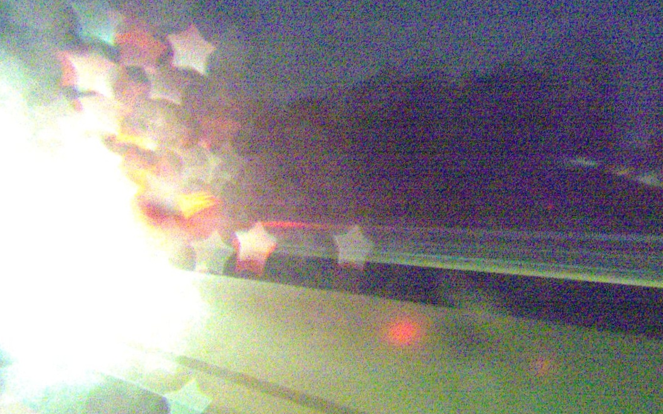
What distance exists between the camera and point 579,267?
17866mm

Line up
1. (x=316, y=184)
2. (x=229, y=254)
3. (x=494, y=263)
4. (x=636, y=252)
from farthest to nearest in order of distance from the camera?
(x=316, y=184) → (x=636, y=252) → (x=229, y=254) → (x=494, y=263)

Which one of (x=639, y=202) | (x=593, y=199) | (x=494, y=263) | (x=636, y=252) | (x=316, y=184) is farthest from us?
(x=316, y=184)

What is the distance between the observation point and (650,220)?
30.5m

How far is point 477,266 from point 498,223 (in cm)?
3192

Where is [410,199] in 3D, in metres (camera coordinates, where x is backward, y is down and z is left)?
(-43.32, -0.51, -5.73)

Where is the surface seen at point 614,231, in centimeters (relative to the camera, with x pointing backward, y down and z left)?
(-3128, 129, -1514)

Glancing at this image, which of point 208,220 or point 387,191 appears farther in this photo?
point 208,220

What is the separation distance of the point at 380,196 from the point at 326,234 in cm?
660

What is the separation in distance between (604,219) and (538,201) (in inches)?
181

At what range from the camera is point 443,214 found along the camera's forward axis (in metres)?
39.9

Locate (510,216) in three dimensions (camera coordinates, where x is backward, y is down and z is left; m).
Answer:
(-36.35, 0.57, -11.06)

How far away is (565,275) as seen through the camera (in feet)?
15.5

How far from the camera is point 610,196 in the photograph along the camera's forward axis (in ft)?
110

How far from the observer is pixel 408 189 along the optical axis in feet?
149

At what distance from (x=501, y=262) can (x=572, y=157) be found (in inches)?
1492

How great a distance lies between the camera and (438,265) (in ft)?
19.1

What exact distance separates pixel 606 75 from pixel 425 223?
15909 millimetres

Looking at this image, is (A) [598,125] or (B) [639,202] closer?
(B) [639,202]

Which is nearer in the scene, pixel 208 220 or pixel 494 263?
pixel 494 263

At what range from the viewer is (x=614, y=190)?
112 feet

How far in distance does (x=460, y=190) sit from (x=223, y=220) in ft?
78.6

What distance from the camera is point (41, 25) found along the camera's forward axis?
148cm
